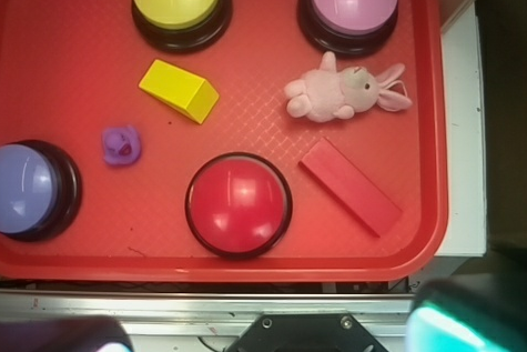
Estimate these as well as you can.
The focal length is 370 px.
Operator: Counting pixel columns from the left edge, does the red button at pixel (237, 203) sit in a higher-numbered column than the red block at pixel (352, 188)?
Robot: no
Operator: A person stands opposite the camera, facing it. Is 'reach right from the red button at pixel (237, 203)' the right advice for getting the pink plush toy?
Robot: no
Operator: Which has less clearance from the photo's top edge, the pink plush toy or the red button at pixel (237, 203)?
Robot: the pink plush toy
